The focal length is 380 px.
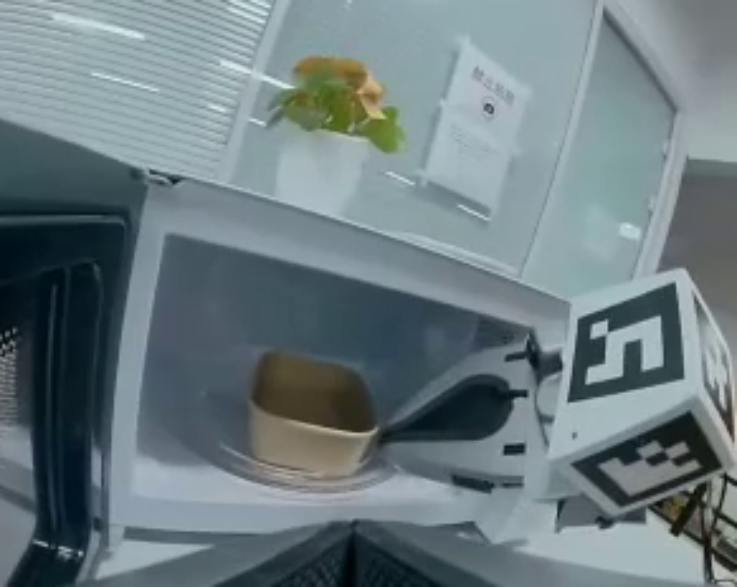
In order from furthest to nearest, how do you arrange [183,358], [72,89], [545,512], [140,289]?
1. [72,89]
2. [183,358]
3. [545,512]
4. [140,289]

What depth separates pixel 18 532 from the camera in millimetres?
112

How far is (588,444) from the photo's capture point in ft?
0.419

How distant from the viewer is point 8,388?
0.103 meters

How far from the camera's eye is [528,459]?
0.174 m

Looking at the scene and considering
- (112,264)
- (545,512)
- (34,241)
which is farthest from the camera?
(545,512)

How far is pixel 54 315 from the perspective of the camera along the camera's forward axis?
0.123 metres

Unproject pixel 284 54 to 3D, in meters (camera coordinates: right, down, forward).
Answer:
(-0.204, -0.608, 0.885)

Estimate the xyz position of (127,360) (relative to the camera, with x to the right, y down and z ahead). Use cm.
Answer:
(-13.7, 3.6, 19.2)

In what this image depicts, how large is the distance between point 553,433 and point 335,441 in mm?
184

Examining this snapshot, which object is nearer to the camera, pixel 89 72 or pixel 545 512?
pixel 545 512

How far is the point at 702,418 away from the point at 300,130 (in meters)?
0.301

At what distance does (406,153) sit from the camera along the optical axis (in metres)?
1.099

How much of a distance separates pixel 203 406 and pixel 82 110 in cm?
79.5

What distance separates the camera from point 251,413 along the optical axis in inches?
11.14

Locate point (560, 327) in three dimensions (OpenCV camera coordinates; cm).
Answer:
(16.9, 2.7, 31.5)

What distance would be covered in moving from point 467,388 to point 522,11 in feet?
4.958

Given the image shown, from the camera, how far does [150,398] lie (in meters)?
0.331

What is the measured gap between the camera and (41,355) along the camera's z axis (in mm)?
121

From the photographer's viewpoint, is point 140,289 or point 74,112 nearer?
point 140,289

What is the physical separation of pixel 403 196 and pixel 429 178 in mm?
103

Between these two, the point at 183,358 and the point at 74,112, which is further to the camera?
the point at 74,112

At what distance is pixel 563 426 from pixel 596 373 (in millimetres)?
27
